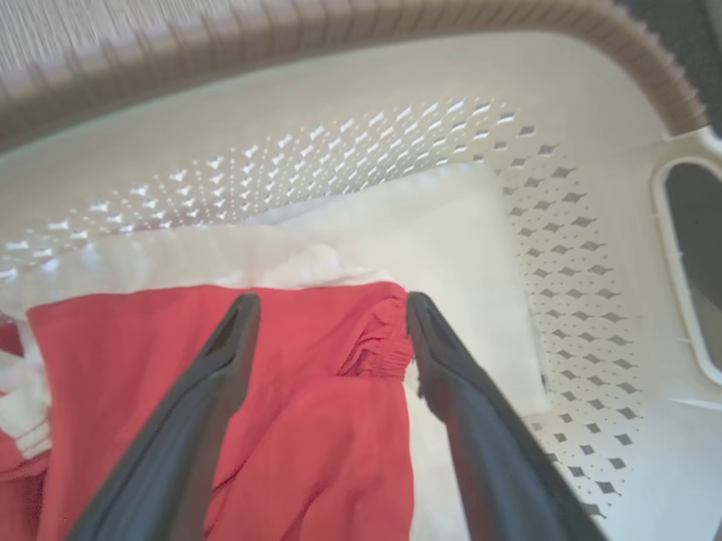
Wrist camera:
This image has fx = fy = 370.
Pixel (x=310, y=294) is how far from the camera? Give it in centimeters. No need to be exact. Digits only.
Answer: 19
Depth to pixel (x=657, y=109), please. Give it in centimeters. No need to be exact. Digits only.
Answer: 13
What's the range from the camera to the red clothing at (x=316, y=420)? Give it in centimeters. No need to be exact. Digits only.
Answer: 19
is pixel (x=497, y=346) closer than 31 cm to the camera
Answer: yep
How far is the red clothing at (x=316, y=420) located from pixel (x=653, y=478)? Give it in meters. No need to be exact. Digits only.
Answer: 0.16
